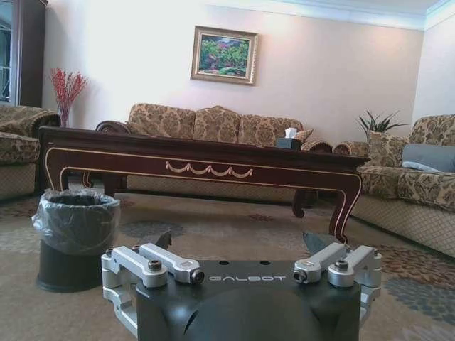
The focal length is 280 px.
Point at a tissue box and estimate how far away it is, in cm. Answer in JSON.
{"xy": [289, 141], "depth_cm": 178.6}
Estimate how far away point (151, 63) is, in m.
3.449
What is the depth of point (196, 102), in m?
3.518
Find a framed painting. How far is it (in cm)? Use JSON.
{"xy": [224, 55], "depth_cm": 348.4}
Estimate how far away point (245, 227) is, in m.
1.770
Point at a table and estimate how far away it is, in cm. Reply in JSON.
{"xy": [213, 167], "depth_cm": 145.3}
